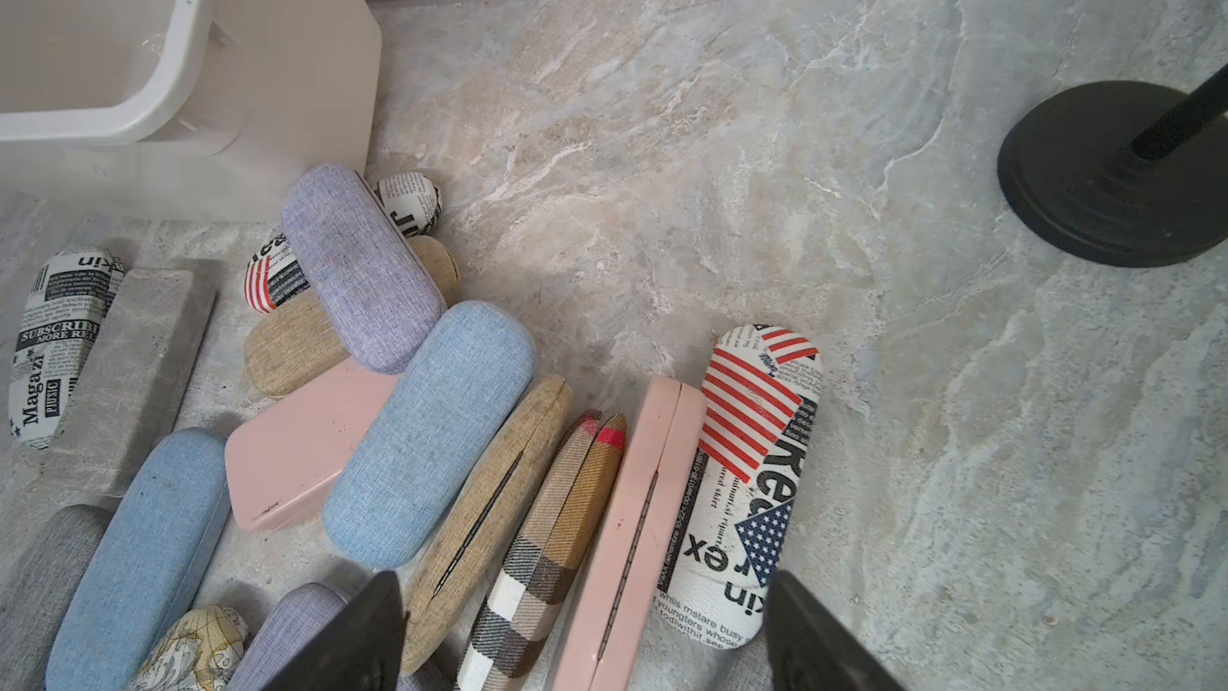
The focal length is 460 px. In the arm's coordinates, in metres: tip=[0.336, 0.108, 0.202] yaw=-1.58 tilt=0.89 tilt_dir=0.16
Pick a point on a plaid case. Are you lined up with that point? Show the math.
Plaid case: at (543, 553)
Where the gripper would land, going straight down: (632, 567)
Error right in the image: about -0.044 m
Error up in the image: about 0.005 m
Image right, in the arm's axes = (cos(yaw), sin(yaw)) = (cos(-1.58), sin(-1.58)) = (-0.009, -1.000)
Image up, in the arm's axes = (-sin(yaw), cos(yaw)) = (1.000, -0.009)
Move = error right * image right + error up * image up = -0.044 * (-0.009, -1.000) + 0.005 * (1.000, -0.009) = (0.005, 0.044) m
Goal = tip + move = (0.336, 0.108) + (0.005, 0.044) = (0.341, 0.152) m
Distance to move = sqrt(0.005^2 + 0.044^2) = 0.044 m
Lined up (within 0.02 m)? 0.044 >= 0.02, so no
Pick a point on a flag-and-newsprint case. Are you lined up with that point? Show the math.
Flag-and-newsprint case: at (744, 483)
Where the gripper would land, going straight down: (632, 567)
Error right in the image: about 0.055 m
Error up in the image: about 0.036 m
Image right, in the arm's axes = (cos(yaw), sin(yaw)) = (cos(-1.58), sin(-1.58)) = (-0.009, -1.000)
Image up, in the arm's axes = (-sin(yaw), cos(yaw)) = (1.000, -0.009)
Move = error right * image right + error up * image up = 0.055 * (-0.009, -1.000) + 0.036 * (1.000, -0.009) = (0.036, -0.055) m
Goal = tip + move = (0.336, 0.108) + (0.036, -0.055) = (0.372, 0.053) m
Distance to move = sqrt(0.036^2 + (-0.055)^2) = 0.066 m
Lined up (within 0.02 m)? 0.066 >= 0.02, so no
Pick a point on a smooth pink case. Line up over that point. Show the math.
Smooth pink case: at (640, 518)
Where the gripper would land, going straight down: (632, 567)
Error right in the image: about 0.004 m
Error up in the image: about 0.019 m
Image right, in the arm's axes = (cos(yaw), sin(yaw)) = (cos(-1.58), sin(-1.58)) = (-0.009, -1.000)
Image up, in the arm's axes = (-sin(yaw), cos(yaw)) = (1.000, -0.009)
Move = error right * image right + error up * image up = 0.004 * (-0.009, -1.000) + 0.019 * (1.000, -0.009) = (0.019, -0.004) m
Goal = tip + move = (0.336, 0.108) + (0.019, -0.004) = (0.355, 0.104) m
Distance to move = sqrt(0.019^2 + (-0.004)^2) = 0.019 m
Already lined up (within 0.02 m)? 0.019 < 0.02, so yes
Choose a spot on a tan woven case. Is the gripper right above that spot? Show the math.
Tan woven case: at (490, 512)
Where the gripper would land, going straight down: (632, 567)
Error right in the image: about -0.072 m
Error up in the image: about 0.022 m
Image right, in the arm's axes = (cos(yaw), sin(yaw)) = (cos(-1.58), sin(-1.58)) = (-0.009, -1.000)
Image up, in the arm's axes = (-sin(yaw), cos(yaw)) = (1.000, -0.009)
Move = error right * image right + error up * image up = -0.072 * (-0.009, -1.000) + 0.022 * (1.000, -0.009) = (0.023, 0.072) m
Goal = tip + move = (0.336, 0.108) + (0.023, 0.072) = (0.359, 0.180) m
Distance to move = sqrt(0.023^2 + 0.072^2) = 0.076 m
Lined up (within 0.02 m)? 0.076 >= 0.02, so no
